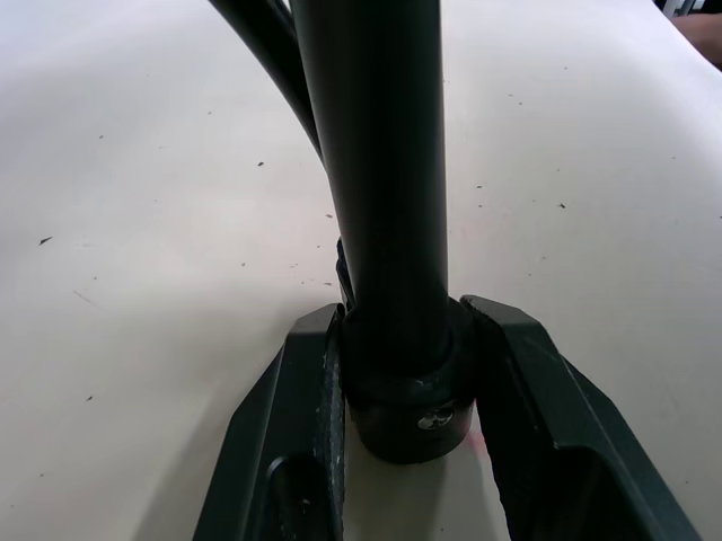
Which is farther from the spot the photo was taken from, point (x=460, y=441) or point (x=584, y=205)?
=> Point (x=584, y=205) is farther.
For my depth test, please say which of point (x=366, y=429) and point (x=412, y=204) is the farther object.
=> point (x=366, y=429)
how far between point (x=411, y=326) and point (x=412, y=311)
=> I'd say 3mm.
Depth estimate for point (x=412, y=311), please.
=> That's 71mm.
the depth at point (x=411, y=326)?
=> The camera is 73mm from point (x=411, y=326).
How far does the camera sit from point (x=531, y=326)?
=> About 73mm from the camera.
